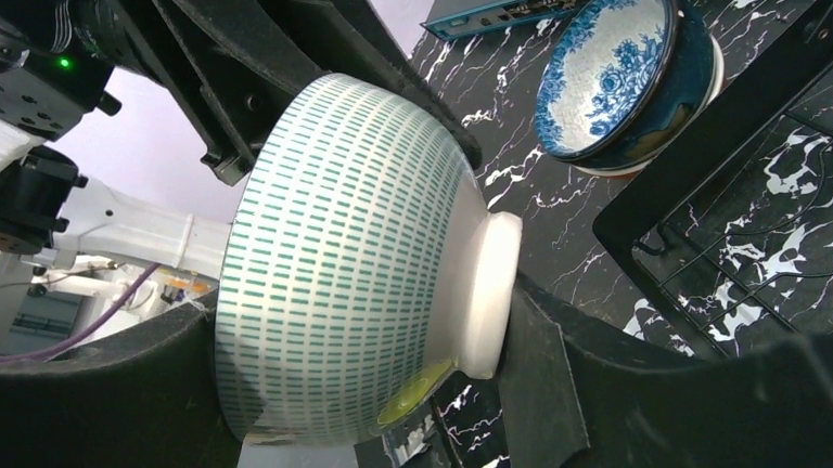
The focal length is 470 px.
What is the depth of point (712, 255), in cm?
30.0
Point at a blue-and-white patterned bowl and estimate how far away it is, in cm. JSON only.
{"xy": [628, 73], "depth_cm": 33.8}
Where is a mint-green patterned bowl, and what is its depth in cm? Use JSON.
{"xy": [373, 254], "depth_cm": 9.7}
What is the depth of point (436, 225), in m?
0.107
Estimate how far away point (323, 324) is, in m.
0.094
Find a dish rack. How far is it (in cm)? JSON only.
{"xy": [730, 230], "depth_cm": 29.5}
